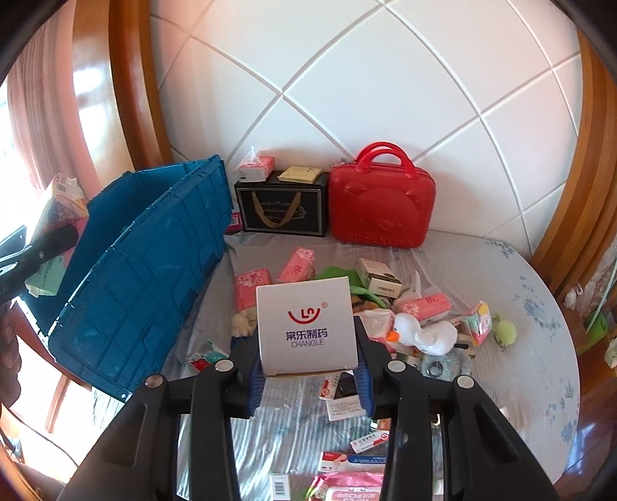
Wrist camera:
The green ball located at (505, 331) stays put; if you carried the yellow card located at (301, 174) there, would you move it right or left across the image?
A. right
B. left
A
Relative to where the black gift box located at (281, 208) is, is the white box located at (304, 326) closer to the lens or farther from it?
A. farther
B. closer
B
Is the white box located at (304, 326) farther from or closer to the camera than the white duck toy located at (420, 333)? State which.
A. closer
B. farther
A
